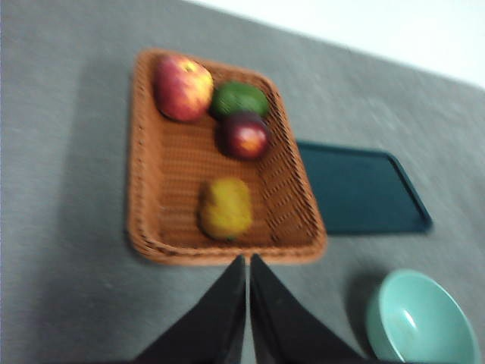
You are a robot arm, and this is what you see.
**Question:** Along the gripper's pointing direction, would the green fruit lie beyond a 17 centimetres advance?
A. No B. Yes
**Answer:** B. Yes

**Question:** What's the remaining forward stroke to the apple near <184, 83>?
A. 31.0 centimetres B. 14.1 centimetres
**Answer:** A. 31.0 centimetres

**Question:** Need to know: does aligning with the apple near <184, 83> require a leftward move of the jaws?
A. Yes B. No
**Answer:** A. Yes

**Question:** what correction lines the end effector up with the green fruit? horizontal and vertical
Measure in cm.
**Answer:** left by 1.8 centimetres and up by 1.9 centimetres

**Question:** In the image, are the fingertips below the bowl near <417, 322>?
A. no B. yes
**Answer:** A. no

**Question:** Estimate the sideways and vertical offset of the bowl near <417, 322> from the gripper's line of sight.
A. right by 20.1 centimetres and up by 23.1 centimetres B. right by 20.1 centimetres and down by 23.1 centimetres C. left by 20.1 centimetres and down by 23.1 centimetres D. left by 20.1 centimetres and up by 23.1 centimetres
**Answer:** B. right by 20.1 centimetres and down by 23.1 centimetres

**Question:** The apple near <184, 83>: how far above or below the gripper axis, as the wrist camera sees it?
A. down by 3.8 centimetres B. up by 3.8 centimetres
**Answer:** B. up by 3.8 centimetres

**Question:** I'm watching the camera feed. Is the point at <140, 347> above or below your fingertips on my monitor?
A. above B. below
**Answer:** B. below

